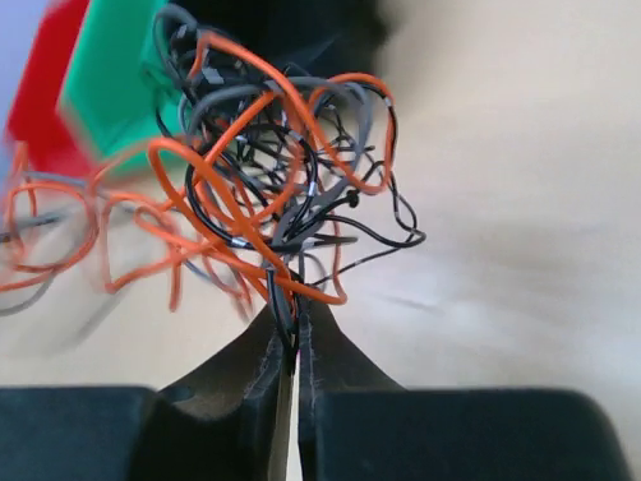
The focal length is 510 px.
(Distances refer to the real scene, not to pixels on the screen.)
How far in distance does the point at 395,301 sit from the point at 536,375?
0.221 ft

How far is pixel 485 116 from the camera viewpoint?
0.227 meters

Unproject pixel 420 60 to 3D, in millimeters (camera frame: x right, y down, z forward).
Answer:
(52, -93, 261)

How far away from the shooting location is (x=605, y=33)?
20.4cm

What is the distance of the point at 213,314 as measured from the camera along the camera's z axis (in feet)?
0.990

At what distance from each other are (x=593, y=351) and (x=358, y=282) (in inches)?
4.12

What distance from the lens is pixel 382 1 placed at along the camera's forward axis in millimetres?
291

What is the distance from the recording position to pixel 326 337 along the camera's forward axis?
0.338 ft

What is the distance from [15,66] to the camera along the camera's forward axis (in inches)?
26.17

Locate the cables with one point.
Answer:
[263,169]

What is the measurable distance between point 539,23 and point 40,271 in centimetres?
45.9

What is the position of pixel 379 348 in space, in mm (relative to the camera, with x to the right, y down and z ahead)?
(26, 48, 226)

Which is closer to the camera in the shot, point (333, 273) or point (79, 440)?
point (79, 440)

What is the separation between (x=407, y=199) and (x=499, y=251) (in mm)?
53

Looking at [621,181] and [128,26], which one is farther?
[128,26]

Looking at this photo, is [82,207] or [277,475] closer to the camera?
[277,475]

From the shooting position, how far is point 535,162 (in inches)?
8.15

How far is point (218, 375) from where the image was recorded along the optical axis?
0.084 m
